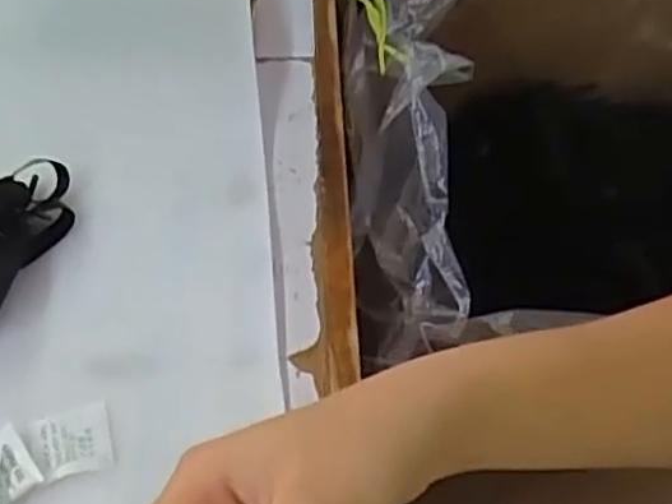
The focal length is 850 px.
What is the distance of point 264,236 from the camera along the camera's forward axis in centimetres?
54.4

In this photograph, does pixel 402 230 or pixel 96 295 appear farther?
pixel 402 230

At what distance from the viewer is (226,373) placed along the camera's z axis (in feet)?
1.62

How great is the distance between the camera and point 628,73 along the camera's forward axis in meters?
1.21

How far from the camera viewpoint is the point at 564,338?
1.129 feet

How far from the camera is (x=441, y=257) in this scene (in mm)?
755

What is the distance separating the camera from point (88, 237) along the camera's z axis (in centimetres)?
54.3

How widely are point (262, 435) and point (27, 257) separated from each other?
0.30 m

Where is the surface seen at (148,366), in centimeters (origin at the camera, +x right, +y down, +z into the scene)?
(-11.1, 6.8, 49.4)

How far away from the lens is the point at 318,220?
562mm

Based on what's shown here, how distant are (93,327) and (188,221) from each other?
9.9cm

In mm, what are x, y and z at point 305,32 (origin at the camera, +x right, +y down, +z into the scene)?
(-25, -171, 665)

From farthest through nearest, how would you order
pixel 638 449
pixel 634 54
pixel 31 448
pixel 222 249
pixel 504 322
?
pixel 634 54 > pixel 504 322 > pixel 222 249 > pixel 31 448 > pixel 638 449

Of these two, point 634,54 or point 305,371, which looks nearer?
point 305,371

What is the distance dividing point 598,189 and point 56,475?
3.455ft

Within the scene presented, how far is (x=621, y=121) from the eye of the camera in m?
1.25

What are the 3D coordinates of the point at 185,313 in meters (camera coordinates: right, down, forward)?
(-0.092, 0.037, 0.512)

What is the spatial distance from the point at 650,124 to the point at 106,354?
978mm

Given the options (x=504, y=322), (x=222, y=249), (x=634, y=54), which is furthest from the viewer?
(x=634, y=54)

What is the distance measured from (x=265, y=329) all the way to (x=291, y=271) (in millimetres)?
47

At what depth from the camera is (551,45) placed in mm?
1168

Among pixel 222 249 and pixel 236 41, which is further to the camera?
pixel 236 41

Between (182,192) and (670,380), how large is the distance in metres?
0.34
